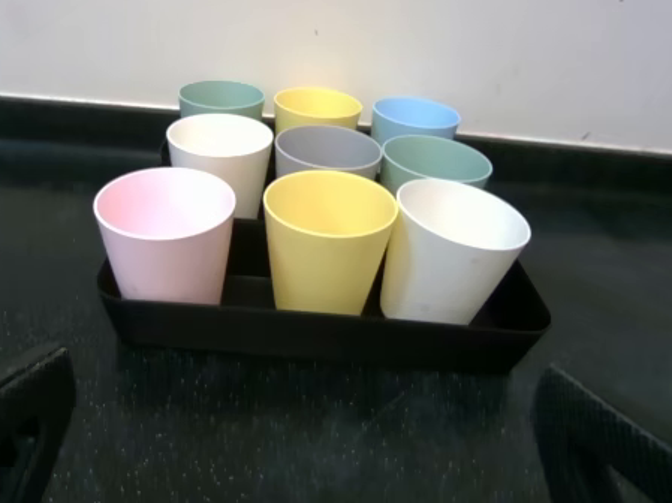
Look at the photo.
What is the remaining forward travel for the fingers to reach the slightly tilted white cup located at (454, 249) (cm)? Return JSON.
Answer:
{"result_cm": 15.7}
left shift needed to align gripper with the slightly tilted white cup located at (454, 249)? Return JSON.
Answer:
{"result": false}
